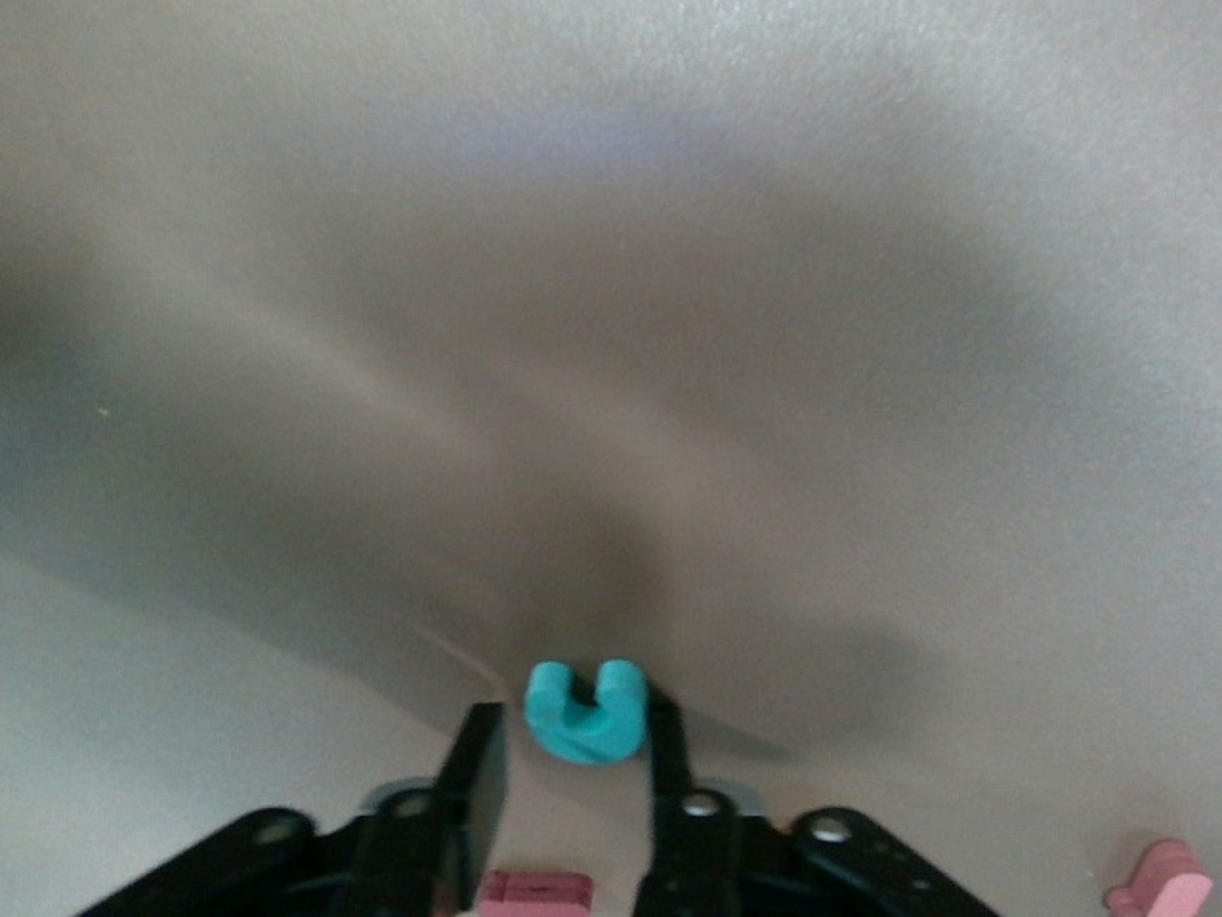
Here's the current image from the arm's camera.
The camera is 12 cm above the work surface.
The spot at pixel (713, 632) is 0 cm above the work surface.
